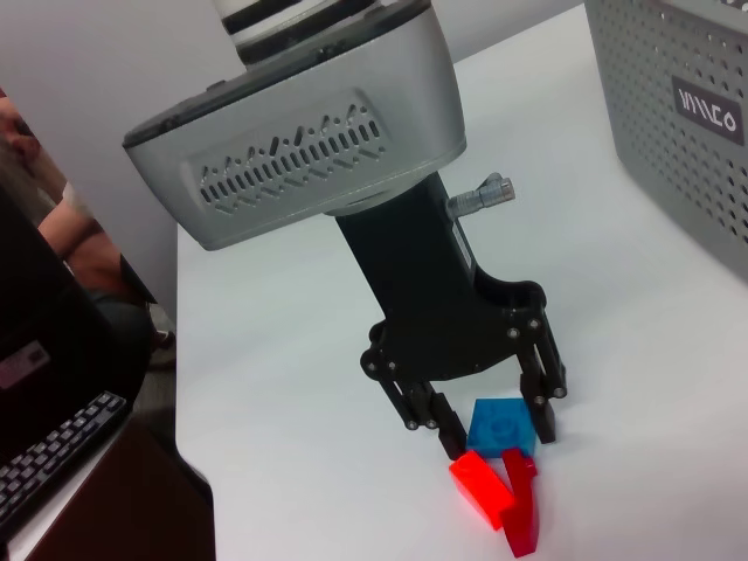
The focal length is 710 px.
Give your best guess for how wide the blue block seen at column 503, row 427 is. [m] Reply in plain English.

Something like 0.032 metres.

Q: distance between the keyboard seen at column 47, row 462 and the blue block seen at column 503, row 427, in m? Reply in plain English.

Roughly 0.620 metres in a straight line.

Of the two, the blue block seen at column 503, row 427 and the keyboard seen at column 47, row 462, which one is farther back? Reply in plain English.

It would be the keyboard.

